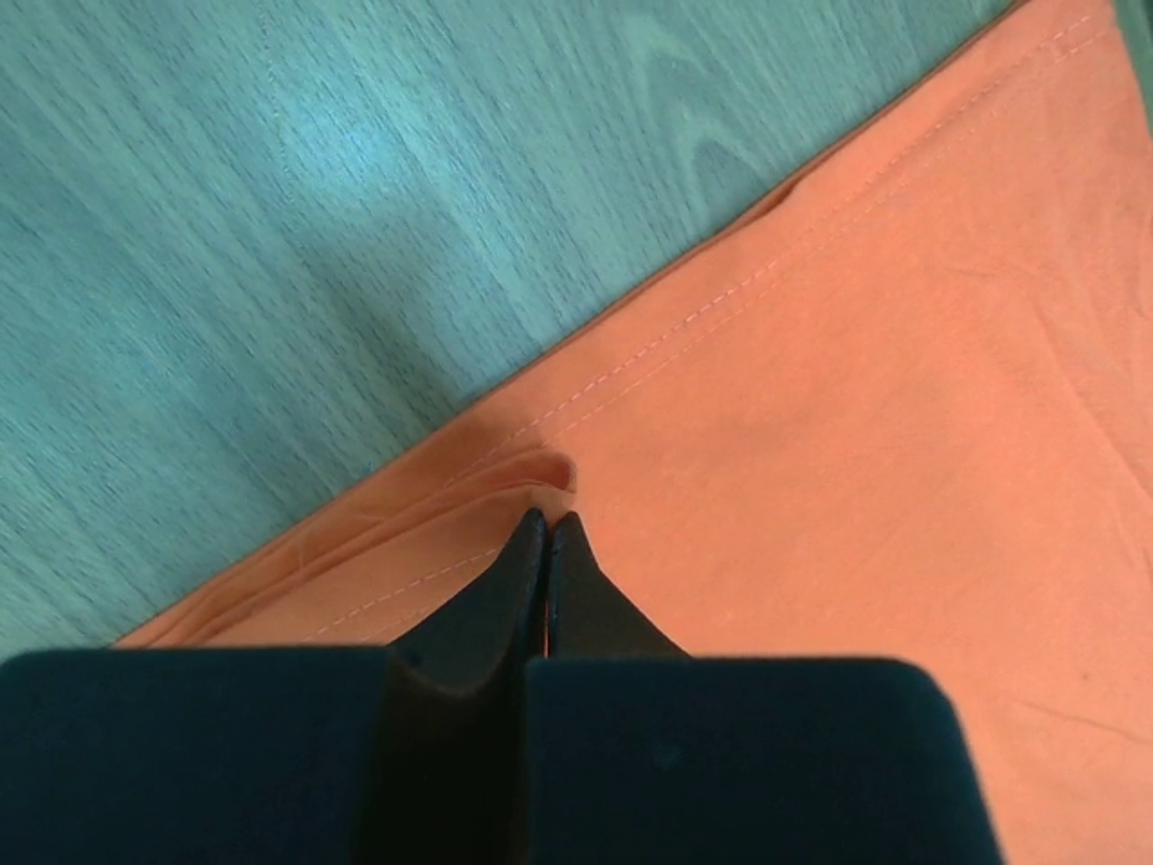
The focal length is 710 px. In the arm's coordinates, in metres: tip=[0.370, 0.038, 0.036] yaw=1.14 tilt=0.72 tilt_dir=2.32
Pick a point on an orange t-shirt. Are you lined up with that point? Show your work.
Orange t-shirt: pixel (858, 431)
Going straight down, the gripper lands at: (529, 504)
Offset right in the picture ≈ 0.092 m
Offset up in the picture ≈ 0.010 m
Picture right, in the arm's axes = (cos(yaw), sin(yaw)) = (cos(1.14), sin(1.14)) = (0.418, 0.909)
Picture up, in the arm's axes = (-sin(yaw), cos(yaw)) = (-0.909, 0.418)
Move = offset right × picture right + offset up × picture up = 0.092 × (0.418, 0.909) + 0.010 × (-0.909, 0.418) = (0.029, 0.088) m
New position = tip + move = (0.370, 0.038) + (0.029, 0.088) = (0.399, 0.126) m
Distance to move = √(0.029² + 0.088²) = 0.093 m
Lined up (within 0.02 m)? 0.093 ≥ 0.02, so no
